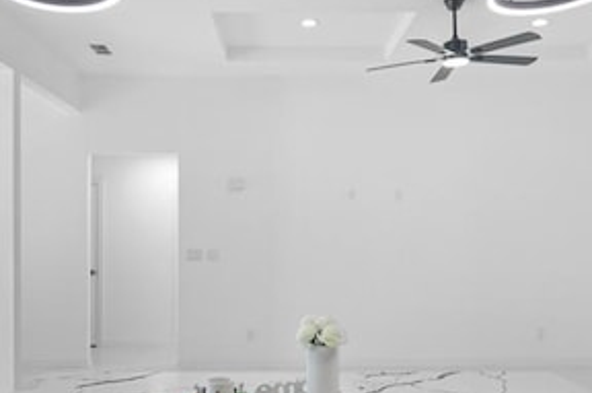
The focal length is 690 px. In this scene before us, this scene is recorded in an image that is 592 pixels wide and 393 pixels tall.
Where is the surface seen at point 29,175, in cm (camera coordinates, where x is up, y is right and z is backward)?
(20, -270, -697)

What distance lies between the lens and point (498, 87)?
7.17 metres

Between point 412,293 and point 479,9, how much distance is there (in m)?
3.07

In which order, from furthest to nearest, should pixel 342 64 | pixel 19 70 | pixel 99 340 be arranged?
pixel 99 340, pixel 342 64, pixel 19 70

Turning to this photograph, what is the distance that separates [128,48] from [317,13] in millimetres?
1785

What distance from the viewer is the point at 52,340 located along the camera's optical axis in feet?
22.6

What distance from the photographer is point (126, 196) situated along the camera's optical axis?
8832 millimetres

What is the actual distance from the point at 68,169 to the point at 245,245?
195 cm

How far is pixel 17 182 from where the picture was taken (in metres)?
5.38

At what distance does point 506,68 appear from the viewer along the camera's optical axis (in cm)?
680

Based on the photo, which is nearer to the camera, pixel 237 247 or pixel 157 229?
pixel 237 247

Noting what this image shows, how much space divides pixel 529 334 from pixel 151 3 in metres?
4.90

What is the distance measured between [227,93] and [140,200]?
2.44 meters

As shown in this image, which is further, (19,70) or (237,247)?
(237,247)

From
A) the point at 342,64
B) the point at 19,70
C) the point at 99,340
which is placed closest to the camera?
the point at 19,70

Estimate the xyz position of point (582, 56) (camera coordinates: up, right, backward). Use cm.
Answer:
(130, 268, -662)

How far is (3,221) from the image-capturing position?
17.9 ft

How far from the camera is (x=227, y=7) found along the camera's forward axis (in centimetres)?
486

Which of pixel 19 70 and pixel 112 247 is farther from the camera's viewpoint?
pixel 112 247

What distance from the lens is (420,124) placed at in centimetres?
716

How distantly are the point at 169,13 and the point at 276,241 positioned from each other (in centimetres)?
279

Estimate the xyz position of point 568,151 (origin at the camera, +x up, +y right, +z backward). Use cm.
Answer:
(45, 277, -716)

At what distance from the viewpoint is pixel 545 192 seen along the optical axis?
7159mm
